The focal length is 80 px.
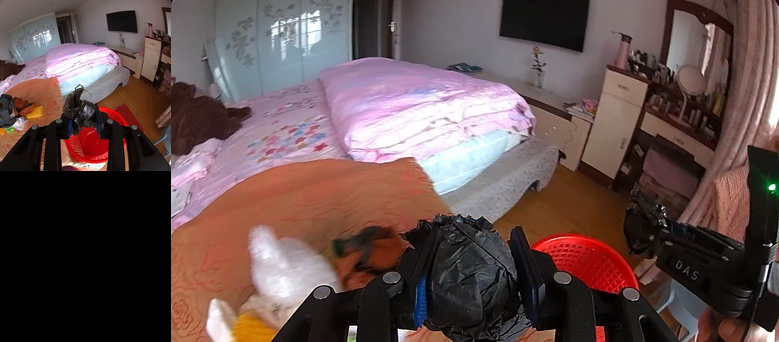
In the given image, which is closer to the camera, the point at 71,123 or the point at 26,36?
the point at 71,123

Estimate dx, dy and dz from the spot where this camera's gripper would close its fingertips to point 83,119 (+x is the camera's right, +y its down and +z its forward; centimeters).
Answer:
(-0.2, 0.1, -4.1)

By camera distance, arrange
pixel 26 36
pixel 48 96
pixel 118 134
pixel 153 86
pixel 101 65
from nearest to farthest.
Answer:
pixel 118 134
pixel 48 96
pixel 101 65
pixel 153 86
pixel 26 36

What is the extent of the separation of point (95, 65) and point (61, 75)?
1.215 feet

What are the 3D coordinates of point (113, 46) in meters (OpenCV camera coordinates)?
(0.731, -0.990, 1.823)

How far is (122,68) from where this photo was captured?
103.1 centimetres

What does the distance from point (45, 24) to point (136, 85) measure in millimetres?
3905

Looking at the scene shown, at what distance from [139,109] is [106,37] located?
2.167m

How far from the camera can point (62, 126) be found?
7.1 cm

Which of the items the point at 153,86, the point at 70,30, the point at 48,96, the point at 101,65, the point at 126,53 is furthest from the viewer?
the point at 70,30

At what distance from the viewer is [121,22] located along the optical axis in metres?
1.312

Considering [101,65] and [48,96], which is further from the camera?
[101,65]

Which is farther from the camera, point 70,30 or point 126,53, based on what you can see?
point 70,30

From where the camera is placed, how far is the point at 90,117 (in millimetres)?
90

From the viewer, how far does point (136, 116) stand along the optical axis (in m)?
0.749

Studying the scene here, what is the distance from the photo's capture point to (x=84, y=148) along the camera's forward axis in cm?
31.0

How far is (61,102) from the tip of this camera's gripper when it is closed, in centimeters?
26.8

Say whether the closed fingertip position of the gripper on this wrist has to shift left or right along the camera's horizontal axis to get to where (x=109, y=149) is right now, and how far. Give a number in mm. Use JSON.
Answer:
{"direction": "right", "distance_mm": 20}

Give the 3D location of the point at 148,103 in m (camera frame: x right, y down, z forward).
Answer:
(0.842, 0.237, 0.829)

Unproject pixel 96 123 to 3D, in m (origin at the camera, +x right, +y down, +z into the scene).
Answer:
(0.013, 0.045, 0.089)

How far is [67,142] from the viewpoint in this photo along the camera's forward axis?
0.190 meters

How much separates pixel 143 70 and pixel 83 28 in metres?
3.083

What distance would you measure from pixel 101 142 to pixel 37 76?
2.944ft

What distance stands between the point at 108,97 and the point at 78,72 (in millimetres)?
531

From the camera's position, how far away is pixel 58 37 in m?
3.032

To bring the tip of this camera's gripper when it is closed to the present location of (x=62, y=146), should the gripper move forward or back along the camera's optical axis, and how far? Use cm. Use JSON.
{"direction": "forward", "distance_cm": 2.7}

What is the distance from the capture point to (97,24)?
209.7 centimetres
